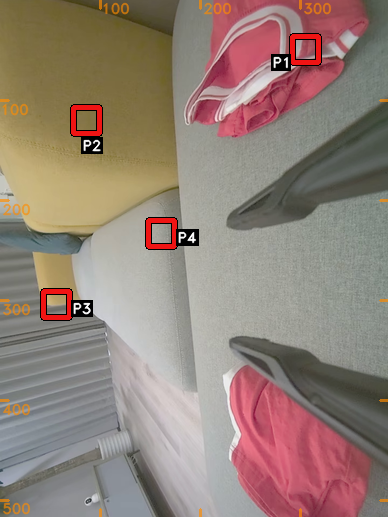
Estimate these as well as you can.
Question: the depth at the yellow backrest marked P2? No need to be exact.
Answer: Depth: 0.54 metres.

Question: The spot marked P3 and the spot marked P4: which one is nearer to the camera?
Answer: The spot marked P4, I think.

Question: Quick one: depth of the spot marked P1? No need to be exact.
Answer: It's roughly 0.21 metres from the lens.

